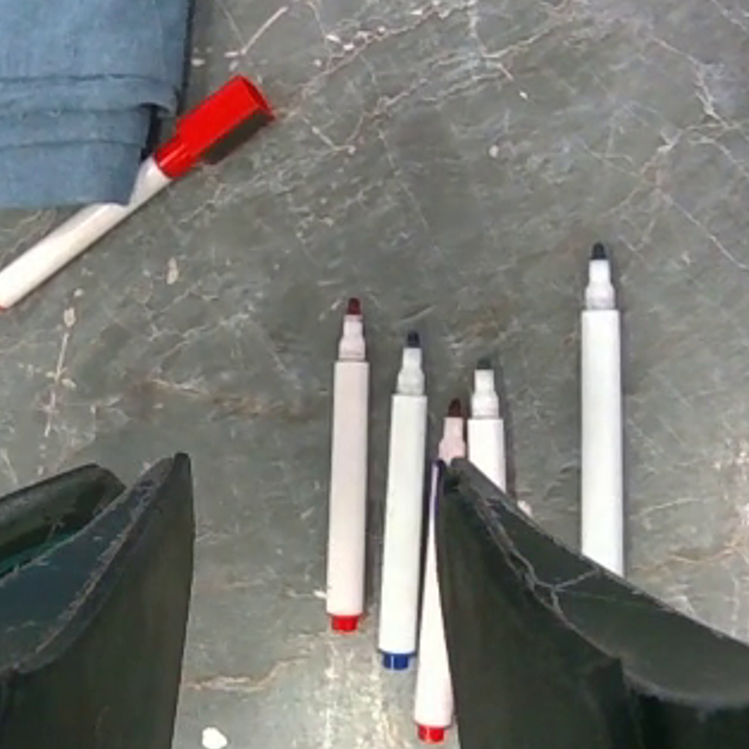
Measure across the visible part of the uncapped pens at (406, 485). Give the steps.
Real span ≈ 8.6 cm
Edge pixels: (395, 669), (415, 336)
Span in the image = √((415 − 395)² + (669 − 336)²) = 334 px
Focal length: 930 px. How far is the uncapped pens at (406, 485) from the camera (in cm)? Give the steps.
Distance from the camera = focal length × real span ÷ span in the image = 930 × 8.6 ÷ 334 = 23.9 cm
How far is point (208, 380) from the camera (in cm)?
26.4
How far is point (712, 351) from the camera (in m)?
0.222
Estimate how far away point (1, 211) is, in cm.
28.6
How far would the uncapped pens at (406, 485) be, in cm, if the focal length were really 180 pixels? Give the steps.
Distance from the camera = focal length × real span ÷ span in the image = 180 × 8.6 ÷ 334 = 4.6 cm
